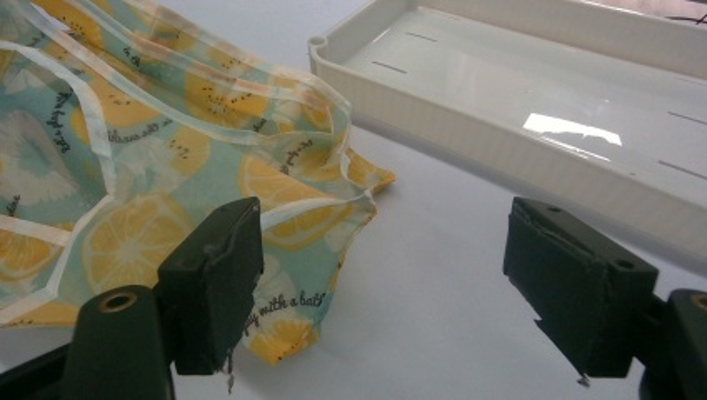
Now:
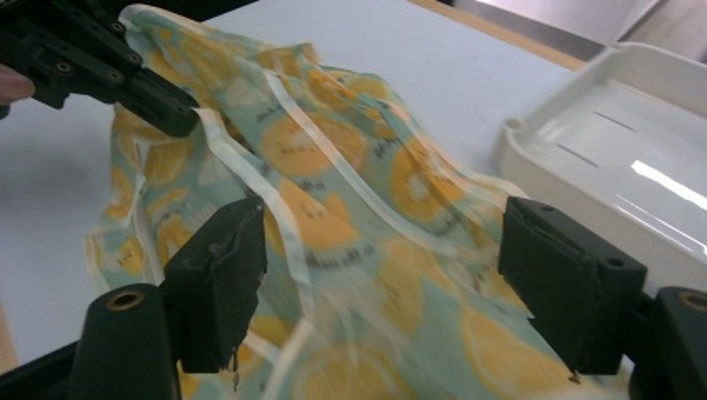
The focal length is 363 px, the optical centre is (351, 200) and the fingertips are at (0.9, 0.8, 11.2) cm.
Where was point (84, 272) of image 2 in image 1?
out of view
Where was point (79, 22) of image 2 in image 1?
out of view
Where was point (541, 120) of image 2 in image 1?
[351, 42]
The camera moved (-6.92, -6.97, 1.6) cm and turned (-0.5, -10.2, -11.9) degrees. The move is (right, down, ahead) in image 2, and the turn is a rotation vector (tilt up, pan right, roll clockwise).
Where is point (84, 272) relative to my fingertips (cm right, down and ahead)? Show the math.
Same point in image 1: out of view, so can't triangulate
Depth by eye: about 24.7 cm
Right of the camera: about -18.4 cm
Down from the camera: about 4.9 cm
From the fingertips = (right, down, depth) - fingertips = (-18.4, 4.9, 24.7) - (0.9, 0.8, 11.2) = (-19.3, 4.1, 13.5) cm
Is that point where the fingertips would close? no
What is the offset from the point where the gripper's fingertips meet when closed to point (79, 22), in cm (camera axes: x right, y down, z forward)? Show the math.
Same point in image 1: out of view, so can't triangulate
Depth by eye: about 19.3 cm
Right of the camera: about -14.7 cm
Down from the camera: about -9.6 cm
From the fingertips = (right, down, depth) - fingertips = (-14.7, -9.6, 19.3) - (0.9, 0.8, 11.2) = (-15.6, -10.4, 8.1) cm
Is that point where the fingertips would close? no
